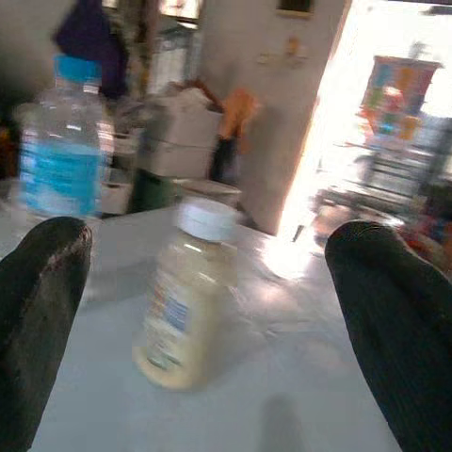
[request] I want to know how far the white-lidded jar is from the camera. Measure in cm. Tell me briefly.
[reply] 24.3 cm from the camera.
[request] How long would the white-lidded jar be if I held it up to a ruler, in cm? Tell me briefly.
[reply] I make the white-lidded jar about 13.3 cm.
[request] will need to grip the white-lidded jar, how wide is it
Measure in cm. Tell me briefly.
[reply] Looks like 4.9 cm.
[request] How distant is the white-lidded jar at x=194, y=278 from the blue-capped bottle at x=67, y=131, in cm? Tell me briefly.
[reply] Close to 13.7 cm.
